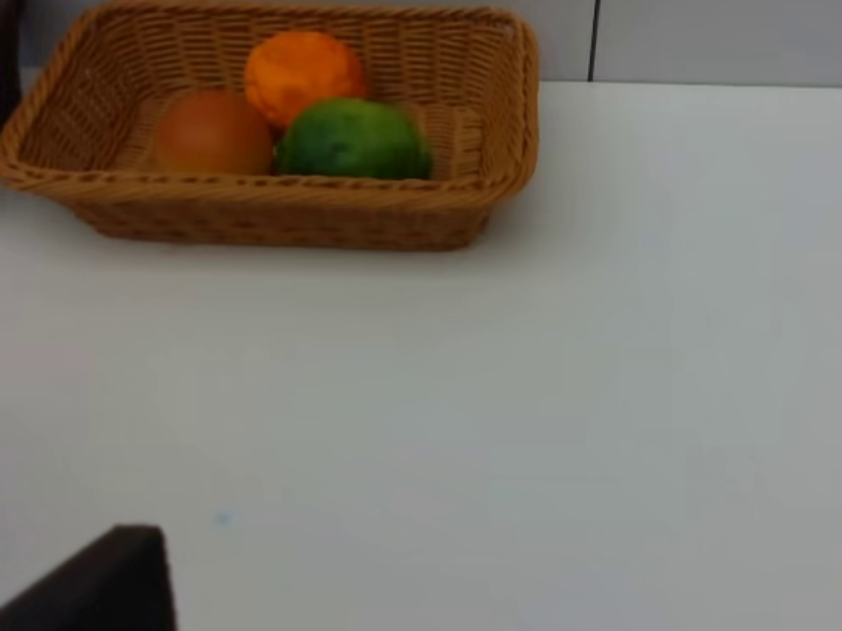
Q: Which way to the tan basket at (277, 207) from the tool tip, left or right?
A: Left.
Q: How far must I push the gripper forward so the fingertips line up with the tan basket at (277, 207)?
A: 38.5 centimetres.
